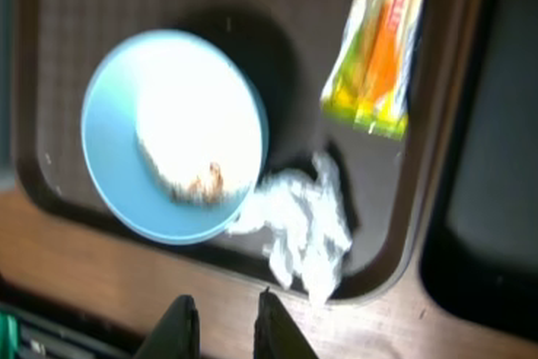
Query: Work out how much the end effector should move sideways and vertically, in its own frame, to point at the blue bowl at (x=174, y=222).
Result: 1.2 inches left and 3.3 inches down
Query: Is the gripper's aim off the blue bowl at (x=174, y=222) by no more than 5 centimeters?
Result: no
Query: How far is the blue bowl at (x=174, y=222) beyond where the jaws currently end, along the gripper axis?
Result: 7.0 inches
